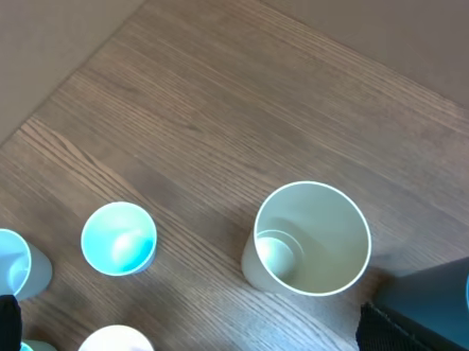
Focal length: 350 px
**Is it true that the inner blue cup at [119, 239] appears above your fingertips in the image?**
yes

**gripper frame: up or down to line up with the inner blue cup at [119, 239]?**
down

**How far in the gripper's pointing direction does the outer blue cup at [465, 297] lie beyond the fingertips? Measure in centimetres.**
13 centimeters

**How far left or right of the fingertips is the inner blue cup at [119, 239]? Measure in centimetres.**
9 centimeters to the left

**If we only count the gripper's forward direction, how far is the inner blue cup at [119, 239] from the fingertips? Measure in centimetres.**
28 centimeters

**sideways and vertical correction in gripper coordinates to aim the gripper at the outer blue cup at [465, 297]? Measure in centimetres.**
21 centimeters to the right, 11 centimeters down

